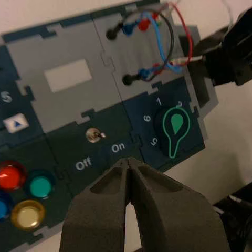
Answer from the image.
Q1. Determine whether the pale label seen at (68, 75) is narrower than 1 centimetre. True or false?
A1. false

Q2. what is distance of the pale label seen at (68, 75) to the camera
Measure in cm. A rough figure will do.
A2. about 25 centimetres

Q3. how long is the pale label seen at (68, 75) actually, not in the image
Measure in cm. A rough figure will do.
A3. about 5 centimetres

